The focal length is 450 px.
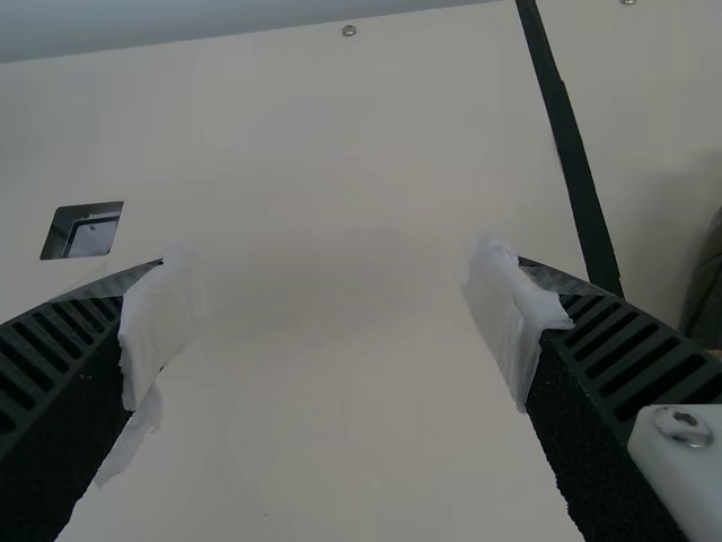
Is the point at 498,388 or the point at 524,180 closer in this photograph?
the point at 498,388

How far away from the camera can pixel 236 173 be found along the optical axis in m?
0.36

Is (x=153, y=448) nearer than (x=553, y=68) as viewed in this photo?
Yes

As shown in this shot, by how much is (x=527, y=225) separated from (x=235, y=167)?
9.12 inches

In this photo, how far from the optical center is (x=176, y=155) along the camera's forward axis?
0.38 m

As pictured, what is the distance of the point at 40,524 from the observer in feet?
0.21

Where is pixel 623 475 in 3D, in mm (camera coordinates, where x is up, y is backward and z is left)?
(-29, -62, -37)

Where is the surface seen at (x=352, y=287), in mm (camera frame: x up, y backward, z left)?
(-11, -305, 7)

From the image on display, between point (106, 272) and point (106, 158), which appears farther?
point (106, 158)

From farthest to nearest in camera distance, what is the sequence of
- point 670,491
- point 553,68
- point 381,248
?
point 553,68 → point 381,248 → point 670,491

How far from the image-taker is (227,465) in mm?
263

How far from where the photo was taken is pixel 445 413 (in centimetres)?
26.3

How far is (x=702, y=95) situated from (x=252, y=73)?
37.8 cm

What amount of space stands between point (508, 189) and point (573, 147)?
0.06 meters

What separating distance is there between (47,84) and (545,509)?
21.81 inches

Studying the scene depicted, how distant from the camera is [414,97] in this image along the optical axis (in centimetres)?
37.4

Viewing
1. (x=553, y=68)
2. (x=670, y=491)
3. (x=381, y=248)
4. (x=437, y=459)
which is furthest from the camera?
(x=553, y=68)

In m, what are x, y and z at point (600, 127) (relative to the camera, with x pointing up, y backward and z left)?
(0.111, -0.341, -0.185)

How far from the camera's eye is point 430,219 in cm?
32.1

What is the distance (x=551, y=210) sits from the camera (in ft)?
1.03

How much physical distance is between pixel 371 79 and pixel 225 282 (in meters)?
0.22

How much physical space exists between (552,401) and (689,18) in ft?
1.51

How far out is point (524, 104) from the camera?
359 mm
